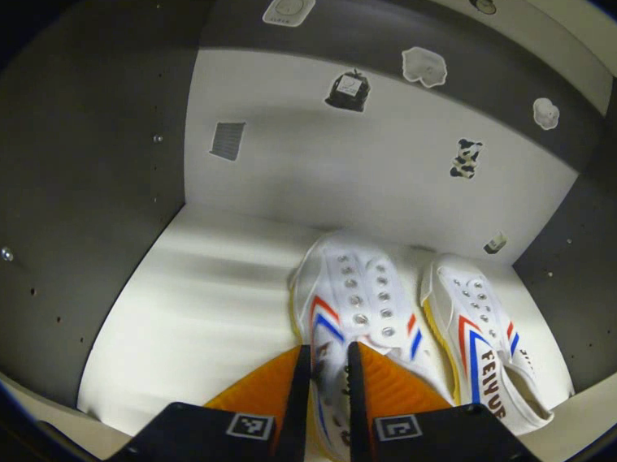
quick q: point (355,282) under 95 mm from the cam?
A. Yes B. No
B
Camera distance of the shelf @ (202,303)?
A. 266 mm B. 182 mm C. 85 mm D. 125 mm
B
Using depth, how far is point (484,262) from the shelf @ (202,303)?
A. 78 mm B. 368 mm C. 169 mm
B
